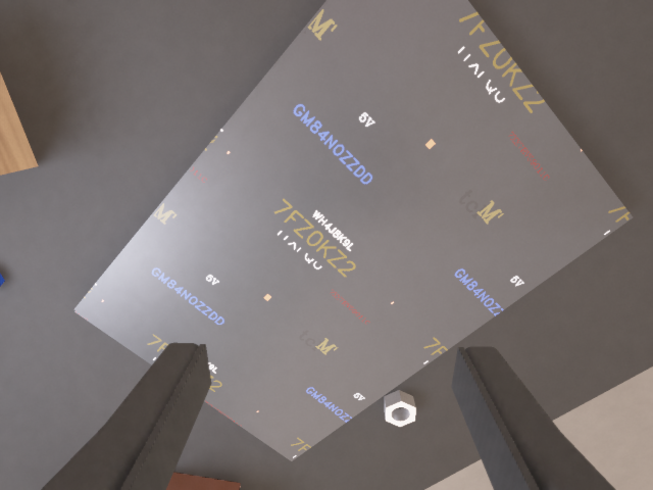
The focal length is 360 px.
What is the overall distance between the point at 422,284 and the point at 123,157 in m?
0.143

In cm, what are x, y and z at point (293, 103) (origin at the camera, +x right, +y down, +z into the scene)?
(-1.3, -5.4, 13.8)

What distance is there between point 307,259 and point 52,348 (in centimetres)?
15.5

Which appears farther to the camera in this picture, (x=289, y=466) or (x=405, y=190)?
(x=289, y=466)

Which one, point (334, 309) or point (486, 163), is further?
point (334, 309)

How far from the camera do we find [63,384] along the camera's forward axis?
0.684ft

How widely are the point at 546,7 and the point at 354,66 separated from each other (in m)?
0.073

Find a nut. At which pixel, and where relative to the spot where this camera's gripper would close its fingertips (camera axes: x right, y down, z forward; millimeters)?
(399, 413), offset (40, 65, 114)

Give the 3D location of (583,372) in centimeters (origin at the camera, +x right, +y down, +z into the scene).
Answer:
(13.6, 6.7, 19.2)

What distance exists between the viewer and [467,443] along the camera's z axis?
0.705ft

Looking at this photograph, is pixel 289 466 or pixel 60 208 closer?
pixel 60 208

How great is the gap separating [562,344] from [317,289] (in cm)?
13.0

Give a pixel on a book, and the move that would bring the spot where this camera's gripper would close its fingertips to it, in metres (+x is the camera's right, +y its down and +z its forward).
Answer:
[356, 218], offset (0.012, -0.041, 0.065)

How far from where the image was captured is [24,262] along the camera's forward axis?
17.9cm

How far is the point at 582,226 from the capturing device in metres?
0.152

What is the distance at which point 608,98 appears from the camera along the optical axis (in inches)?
5.59

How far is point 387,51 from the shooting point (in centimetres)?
13.0

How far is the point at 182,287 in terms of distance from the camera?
0.558 ft

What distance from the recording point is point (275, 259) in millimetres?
163
